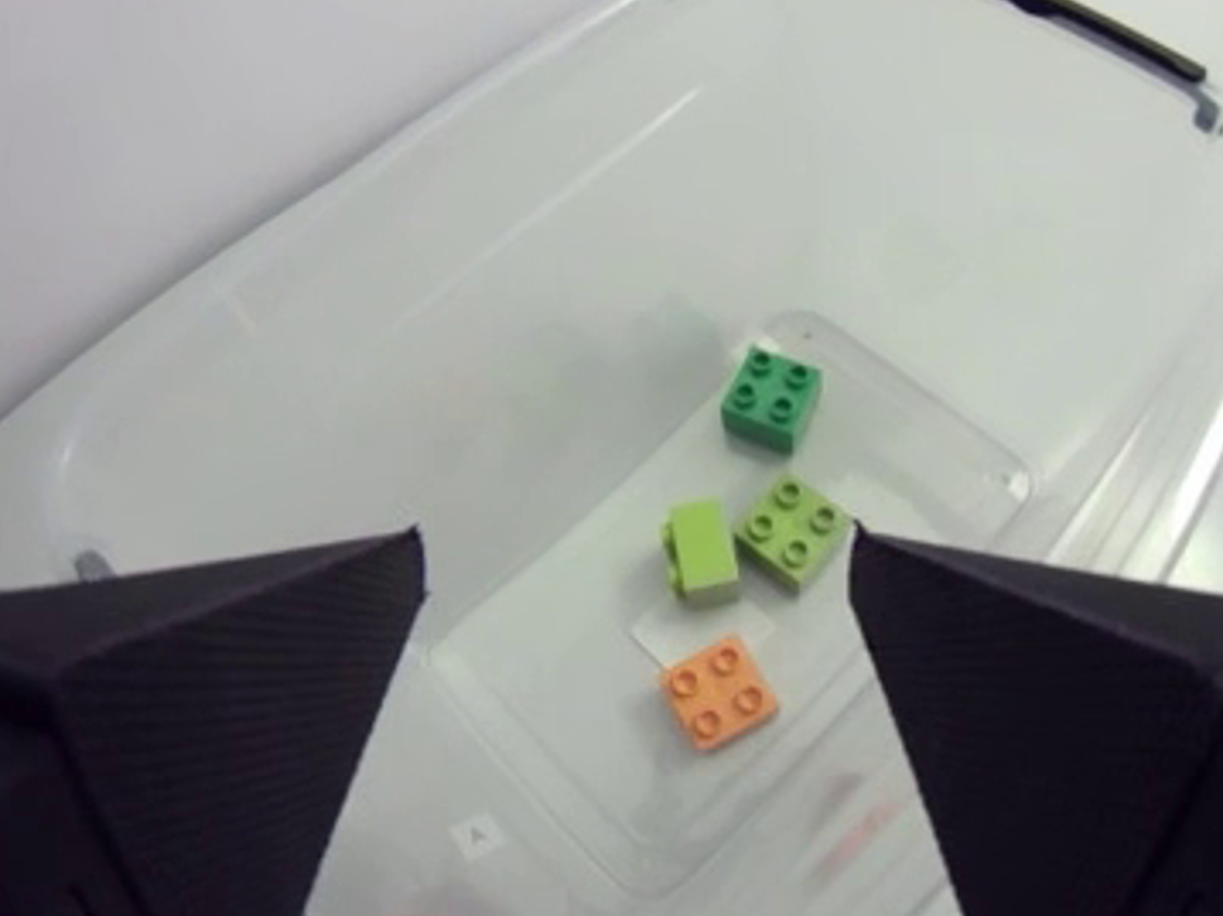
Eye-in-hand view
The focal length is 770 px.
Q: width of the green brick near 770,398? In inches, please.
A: It measures about 1.4 in.
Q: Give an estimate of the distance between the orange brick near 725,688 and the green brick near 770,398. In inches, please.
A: approx 4.5 in
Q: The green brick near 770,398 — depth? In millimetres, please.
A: It's about 303 mm away.
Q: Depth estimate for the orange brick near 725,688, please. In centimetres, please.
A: The orange brick near 725,688 sits about 24.4 cm away.
